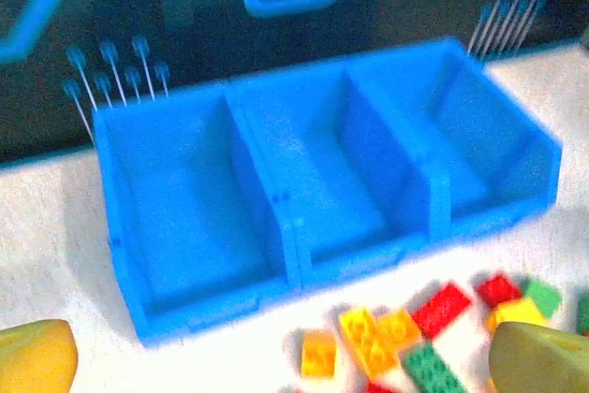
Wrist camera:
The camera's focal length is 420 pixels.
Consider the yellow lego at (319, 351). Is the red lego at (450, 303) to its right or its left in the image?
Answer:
right
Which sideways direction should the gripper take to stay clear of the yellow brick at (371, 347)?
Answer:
left
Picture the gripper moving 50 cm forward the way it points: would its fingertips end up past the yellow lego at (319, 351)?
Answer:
Yes.
